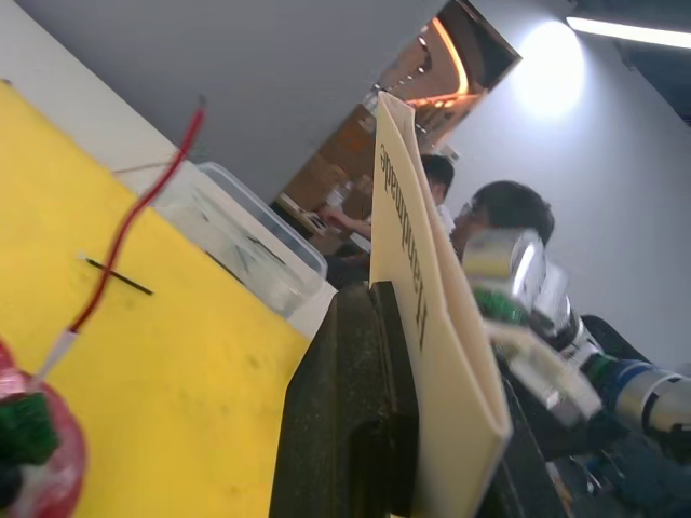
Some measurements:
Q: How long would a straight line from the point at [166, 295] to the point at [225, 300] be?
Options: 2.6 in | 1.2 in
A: 2.6 in
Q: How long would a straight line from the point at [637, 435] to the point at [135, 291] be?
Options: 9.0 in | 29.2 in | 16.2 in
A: 16.2 in
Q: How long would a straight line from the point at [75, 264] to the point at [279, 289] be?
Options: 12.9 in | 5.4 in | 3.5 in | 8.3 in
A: 8.3 in
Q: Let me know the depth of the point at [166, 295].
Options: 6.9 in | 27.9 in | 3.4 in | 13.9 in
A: 13.9 in
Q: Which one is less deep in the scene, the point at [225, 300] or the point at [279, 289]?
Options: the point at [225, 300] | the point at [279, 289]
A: the point at [225, 300]
